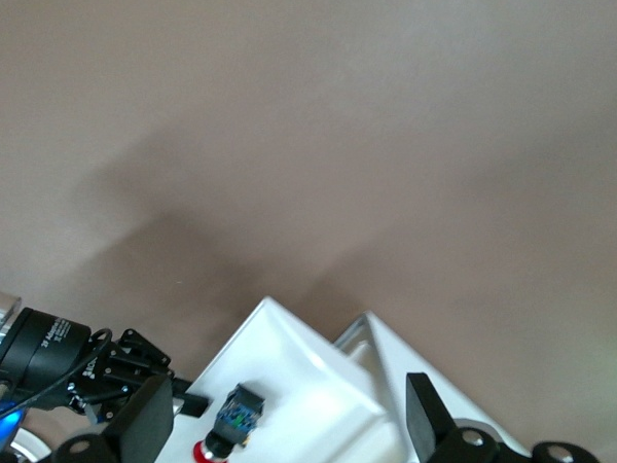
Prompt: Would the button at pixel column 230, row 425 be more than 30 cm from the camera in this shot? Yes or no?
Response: yes

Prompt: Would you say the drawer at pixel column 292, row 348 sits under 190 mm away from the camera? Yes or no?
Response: no

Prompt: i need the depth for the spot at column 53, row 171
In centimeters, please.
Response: 51.7 cm

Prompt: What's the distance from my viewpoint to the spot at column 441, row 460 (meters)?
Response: 0.093 m

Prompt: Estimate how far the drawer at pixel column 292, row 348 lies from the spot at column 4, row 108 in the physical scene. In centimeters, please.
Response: 46.7 cm

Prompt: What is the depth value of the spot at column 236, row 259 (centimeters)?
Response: 53.2 cm

